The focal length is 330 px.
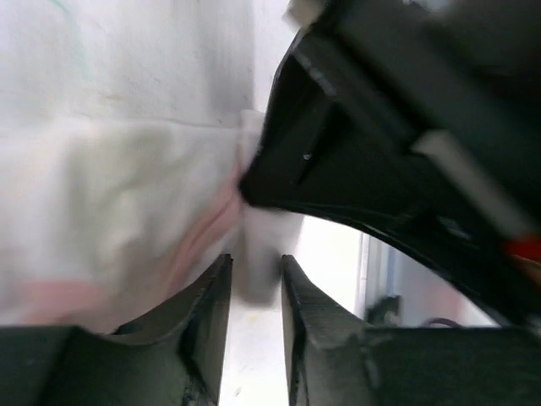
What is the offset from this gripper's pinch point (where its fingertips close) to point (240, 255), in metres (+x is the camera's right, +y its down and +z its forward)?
(-0.011, 0.002, 0.029)

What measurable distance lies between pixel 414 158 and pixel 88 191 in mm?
105

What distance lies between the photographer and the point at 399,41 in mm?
69

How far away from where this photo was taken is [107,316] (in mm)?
125

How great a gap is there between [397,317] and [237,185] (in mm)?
280

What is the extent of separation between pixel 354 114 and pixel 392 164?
0.053ft

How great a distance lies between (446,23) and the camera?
70mm

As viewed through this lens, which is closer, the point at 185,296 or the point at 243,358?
the point at 185,296

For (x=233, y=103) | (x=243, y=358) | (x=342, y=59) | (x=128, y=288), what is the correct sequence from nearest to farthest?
(x=342, y=59) < (x=128, y=288) < (x=233, y=103) < (x=243, y=358)

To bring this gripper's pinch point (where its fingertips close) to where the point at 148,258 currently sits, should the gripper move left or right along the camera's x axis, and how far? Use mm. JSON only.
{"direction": "left", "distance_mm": 44}

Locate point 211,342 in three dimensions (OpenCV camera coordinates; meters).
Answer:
(-0.018, 0.038, 0.092)

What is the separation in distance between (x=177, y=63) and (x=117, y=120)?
0.123 ft

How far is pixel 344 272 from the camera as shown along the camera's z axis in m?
0.27

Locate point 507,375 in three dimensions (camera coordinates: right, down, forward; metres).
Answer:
(0.022, 0.016, 0.031)

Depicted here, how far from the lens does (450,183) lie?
7.3cm

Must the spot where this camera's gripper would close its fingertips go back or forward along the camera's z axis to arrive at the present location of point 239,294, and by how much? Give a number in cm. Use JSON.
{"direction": "forward", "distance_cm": 3.1}

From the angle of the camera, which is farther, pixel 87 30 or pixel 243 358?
pixel 243 358

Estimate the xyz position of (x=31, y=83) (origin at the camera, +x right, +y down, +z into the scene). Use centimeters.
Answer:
(-7.5, -3.8, 10.0)

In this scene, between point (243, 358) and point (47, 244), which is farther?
point (243, 358)

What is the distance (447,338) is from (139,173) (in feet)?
0.40

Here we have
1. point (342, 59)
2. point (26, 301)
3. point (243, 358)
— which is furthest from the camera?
point (243, 358)

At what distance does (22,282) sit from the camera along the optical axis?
10.3 centimetres

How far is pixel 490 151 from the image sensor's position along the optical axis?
6.3cm

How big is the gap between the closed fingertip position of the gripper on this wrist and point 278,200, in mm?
29

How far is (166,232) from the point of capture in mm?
139

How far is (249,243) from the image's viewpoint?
0.18 metres

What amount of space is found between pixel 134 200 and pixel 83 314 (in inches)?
1.76
